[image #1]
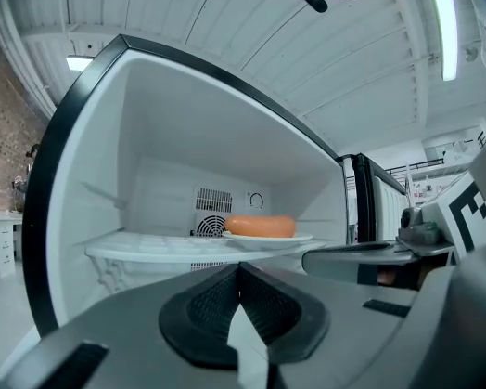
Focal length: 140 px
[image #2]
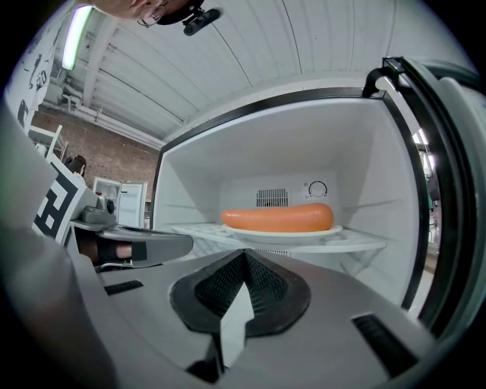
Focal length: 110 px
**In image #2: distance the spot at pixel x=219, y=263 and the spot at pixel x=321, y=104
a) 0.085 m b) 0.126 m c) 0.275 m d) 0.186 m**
d

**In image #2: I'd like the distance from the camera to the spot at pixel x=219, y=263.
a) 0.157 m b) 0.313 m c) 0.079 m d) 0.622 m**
c

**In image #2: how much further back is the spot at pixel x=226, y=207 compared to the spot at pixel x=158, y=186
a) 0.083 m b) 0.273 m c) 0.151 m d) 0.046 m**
c

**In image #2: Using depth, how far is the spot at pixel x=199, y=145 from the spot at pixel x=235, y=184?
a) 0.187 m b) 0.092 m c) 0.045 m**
a

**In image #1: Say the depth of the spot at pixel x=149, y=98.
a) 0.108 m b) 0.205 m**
a

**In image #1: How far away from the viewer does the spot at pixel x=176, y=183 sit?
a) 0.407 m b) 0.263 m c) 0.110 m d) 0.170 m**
b

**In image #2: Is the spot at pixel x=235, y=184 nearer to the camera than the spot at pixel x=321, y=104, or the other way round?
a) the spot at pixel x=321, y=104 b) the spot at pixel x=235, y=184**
a

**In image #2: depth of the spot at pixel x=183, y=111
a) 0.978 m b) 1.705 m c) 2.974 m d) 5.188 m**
b

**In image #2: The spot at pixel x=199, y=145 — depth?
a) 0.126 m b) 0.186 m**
b

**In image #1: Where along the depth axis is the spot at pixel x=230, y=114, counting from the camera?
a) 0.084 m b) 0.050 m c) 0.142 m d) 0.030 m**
c

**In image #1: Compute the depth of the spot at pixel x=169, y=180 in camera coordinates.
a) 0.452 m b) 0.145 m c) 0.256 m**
c

